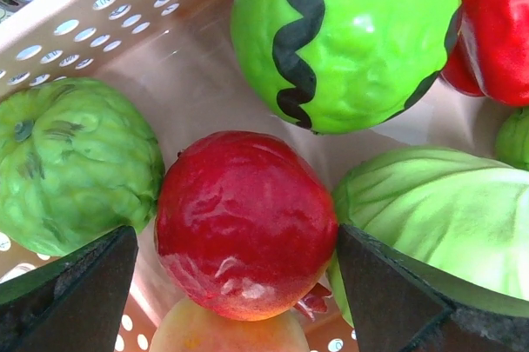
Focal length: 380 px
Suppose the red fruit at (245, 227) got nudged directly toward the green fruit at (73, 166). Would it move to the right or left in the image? left
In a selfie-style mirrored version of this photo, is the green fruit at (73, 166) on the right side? yes
